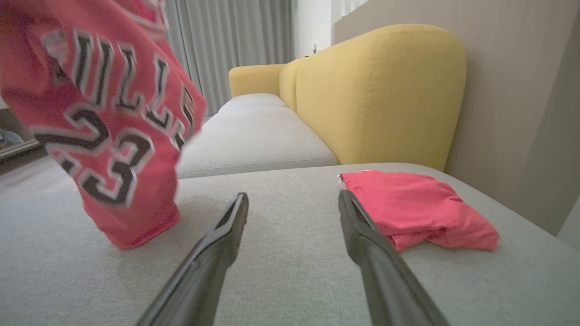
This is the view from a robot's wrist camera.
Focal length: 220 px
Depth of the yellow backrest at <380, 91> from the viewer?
Around 568 millimetres
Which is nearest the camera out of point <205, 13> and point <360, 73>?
Point <360, 73>
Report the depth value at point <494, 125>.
Around 549 millimetres
